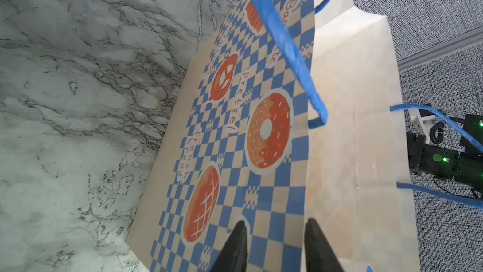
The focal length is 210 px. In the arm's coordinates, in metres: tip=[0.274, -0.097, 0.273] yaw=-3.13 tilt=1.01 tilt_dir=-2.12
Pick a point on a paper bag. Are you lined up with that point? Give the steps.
Paper bag: at (236, 151)
Spot straight below the gripper: (150, 199)
Error right in the image ≈ -0.002 m
Error up in the image ≈ 0.035 m
Image right, in the arm's axes = (cos(yaw), sin(yaw)) = (cos(-3.13), sin(-3.13)) = (-1.000, -0.012)
Image up, in the arm's axes = (-sin(yaw), cos(yaw)) = (0.012, -1.000)
Move = error right × image right + error up × image up = -0.002 × (-1.000, -0.012) + 0.035 × (0.012, -1.000) = (0.002, -0.035) m
Goal = tip + move = (0.274, -0.097) + (0.002, -0.035) = (0.276, -0.132) m
Distance to move = √(0.002² + (-0.035)²) = 0.035 m
Lined up (within 0.02 m)? 0.035 ≥ 0.02, so no
